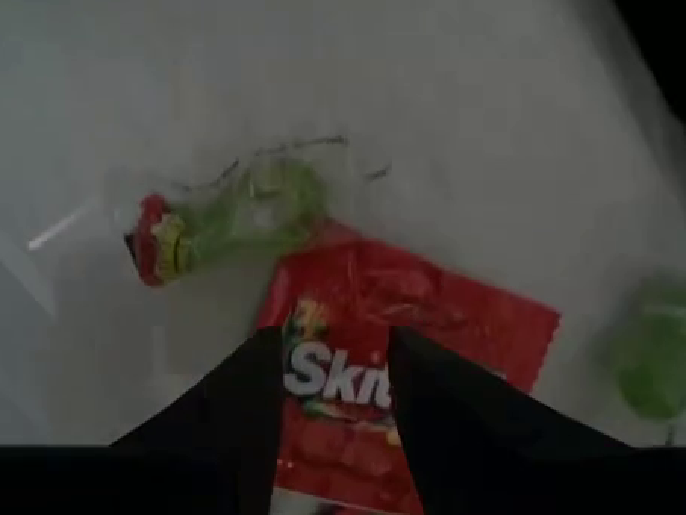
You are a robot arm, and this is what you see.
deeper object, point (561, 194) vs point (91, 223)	point (561, 194)
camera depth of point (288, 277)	12.6 cm
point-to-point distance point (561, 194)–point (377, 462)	8.9 cm
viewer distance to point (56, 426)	12.2 cm
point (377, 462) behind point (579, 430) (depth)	6.8 cm
